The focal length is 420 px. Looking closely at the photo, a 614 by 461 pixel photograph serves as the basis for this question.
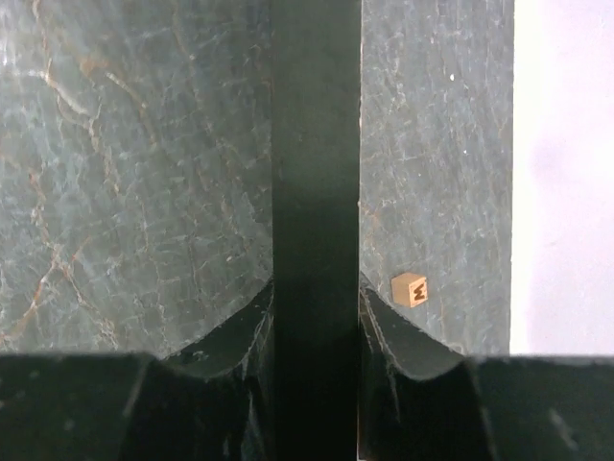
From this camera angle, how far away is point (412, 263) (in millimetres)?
511

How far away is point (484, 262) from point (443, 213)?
0.13 metres

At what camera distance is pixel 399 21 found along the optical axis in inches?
18.05

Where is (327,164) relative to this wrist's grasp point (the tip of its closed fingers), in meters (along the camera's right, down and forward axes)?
(0.000, -0.031, -0.061)

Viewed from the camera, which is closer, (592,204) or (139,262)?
(139,262)

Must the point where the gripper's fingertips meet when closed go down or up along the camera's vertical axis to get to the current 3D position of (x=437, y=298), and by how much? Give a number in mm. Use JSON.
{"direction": "down", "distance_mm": 74}

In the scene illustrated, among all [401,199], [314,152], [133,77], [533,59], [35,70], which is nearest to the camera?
[314,152]

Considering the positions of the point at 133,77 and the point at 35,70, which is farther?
the point at 133,77

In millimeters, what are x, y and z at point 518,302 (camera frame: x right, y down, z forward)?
(350, 118, 668)

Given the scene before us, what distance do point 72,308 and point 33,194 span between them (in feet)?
0.28

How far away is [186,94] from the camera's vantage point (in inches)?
13.16

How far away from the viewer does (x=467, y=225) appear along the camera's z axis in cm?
57.1

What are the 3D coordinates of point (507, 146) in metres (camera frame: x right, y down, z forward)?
(0.303, -0.126, 0.610)

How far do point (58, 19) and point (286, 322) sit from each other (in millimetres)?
292

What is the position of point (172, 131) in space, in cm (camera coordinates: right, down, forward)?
(-10.6, -7.8, 33.1)

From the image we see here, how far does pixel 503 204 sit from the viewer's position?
2.023 feet

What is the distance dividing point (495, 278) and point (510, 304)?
74 mm

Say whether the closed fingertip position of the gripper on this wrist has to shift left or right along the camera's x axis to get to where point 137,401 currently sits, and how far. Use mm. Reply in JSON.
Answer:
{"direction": "left", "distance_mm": 19}

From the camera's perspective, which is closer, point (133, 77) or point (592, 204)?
point (133, 77)

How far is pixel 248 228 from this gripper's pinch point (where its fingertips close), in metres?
0.24

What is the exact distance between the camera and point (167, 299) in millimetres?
342

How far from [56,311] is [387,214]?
33.3cm

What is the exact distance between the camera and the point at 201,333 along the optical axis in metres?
0.36

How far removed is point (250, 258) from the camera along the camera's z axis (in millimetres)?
382

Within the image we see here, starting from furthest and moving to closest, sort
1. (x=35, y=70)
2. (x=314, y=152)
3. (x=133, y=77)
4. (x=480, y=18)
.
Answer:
(x=480, y=18), (x=133, y=77), (x=35, y=70), (x=314, y=152)

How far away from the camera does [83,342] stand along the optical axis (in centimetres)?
31.0

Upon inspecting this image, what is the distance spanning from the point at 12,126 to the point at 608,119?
2.156 feet
